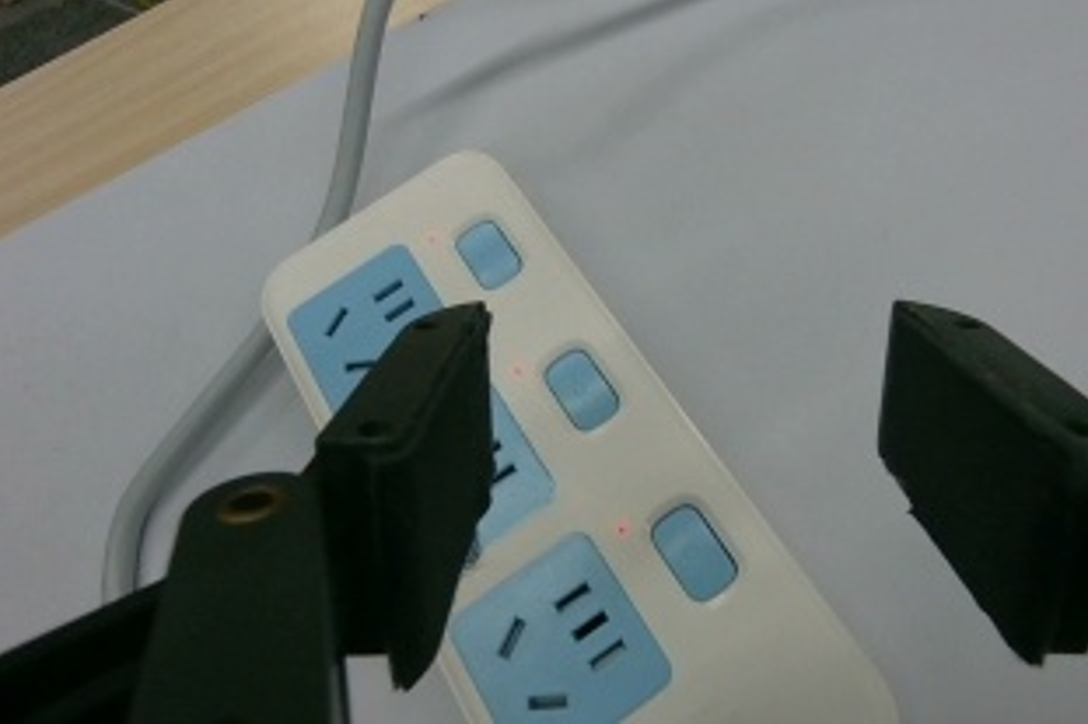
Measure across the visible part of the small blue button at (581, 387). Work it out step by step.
Actual size ≈ 1.8 cm
Edges: (560, 356), (603, 420)
Size in the image = √((603 - 560)² + (420 - 356)²) = 77 px
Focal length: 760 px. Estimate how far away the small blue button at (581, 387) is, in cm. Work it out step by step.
Depth = focal length · actual size / size in the image = 760 · 1.8 / 77 = 17.8 cm
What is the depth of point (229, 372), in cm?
20.6
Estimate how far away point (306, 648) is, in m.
0.053
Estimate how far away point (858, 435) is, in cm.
18.5
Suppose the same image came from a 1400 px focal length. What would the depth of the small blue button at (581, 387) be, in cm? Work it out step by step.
Depth = focal length · actual size / size in the image = 1400 · 1.8 / 77 = 32.7 cm
